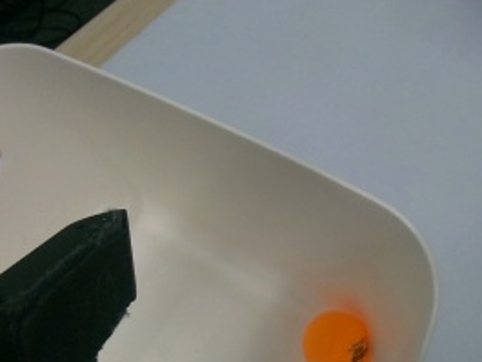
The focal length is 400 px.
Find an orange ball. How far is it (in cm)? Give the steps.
Pixel: (335, 339)
Opposite edges: (304, 345), (370, 345)
Size in the image = 370 - 304 = 66 px
Real size ~ 4.3 cm
Distance = focal length * real size / size in the image = 400 * 4.3 / 66 = 26.1 cm
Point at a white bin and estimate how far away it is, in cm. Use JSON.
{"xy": [268, 248], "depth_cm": 25.8}
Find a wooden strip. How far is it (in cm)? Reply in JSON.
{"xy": [113, 28], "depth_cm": 49.4}
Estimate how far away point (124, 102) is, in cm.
20.3
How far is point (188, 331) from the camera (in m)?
0.275
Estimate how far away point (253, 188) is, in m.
0.201
